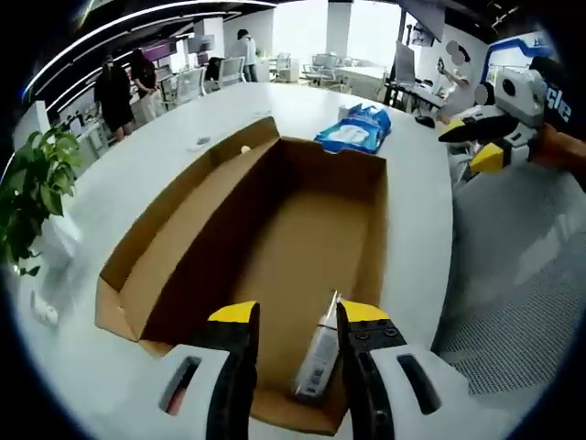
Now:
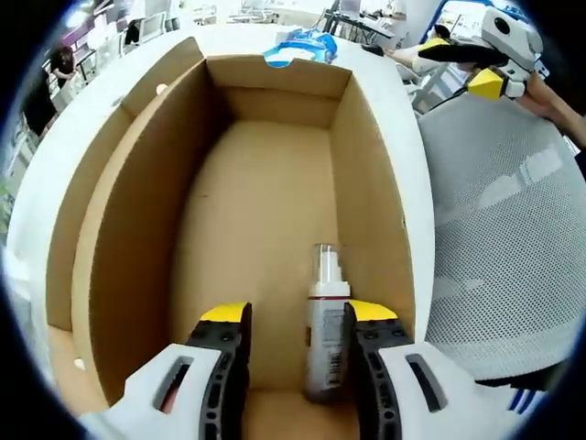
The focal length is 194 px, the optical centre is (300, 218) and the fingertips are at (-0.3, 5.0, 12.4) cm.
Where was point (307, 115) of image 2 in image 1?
[353, 191]
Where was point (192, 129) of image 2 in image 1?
[266, 189]
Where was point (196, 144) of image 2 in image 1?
[267, 199]
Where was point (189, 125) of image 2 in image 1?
[265, 185]
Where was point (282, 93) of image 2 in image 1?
[336, 170]
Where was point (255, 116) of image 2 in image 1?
[314, 186]
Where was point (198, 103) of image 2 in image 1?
[272, 170]
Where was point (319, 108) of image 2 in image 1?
[362, 188]
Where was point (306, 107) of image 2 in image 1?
[352, 186]
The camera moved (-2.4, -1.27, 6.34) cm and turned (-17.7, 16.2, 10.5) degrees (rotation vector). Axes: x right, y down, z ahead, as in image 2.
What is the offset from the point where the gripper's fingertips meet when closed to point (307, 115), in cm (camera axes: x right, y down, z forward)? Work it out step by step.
In image 1: (353, 191)
Lens distortion: too large to triangulate
Depth ≈ 20.5 cm
Right of the camera ≈ 0.8 cm
Down from the camera ≈ -12.1 cm
Offset = (right, down, depth) - fingertips = (0.8, -12.1, 20.5) - (-0.3, 5.0, 12.4) = (1.1, -17.1, 8.1) cm
Between the fingers? no
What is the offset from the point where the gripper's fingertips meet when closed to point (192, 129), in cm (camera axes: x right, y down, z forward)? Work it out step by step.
In image 1: (266, 189)
Lens distortion: too large to triangulate
Depth ≈ 15.2 cm
Right of the camera ≈ -10.4 cm
Down from the camera ≈ -8.5 cm
Offset = (right, down, depth) - fingertips = (-10.4, -8.5, 15.2) - (-0.3, 5.0, 12.4) = (-10.1, -13.5, 2.8) cm
Between the fingers? no
